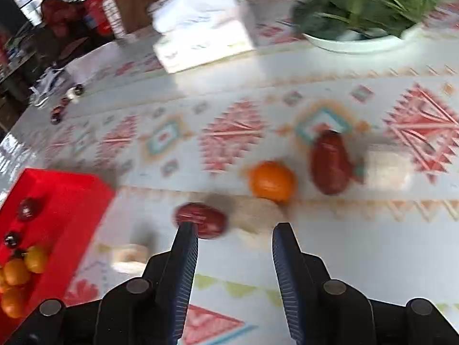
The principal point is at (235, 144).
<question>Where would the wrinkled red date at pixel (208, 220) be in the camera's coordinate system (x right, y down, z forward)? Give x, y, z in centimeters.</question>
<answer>(-1.7, 4.7, 20.8)</answer>
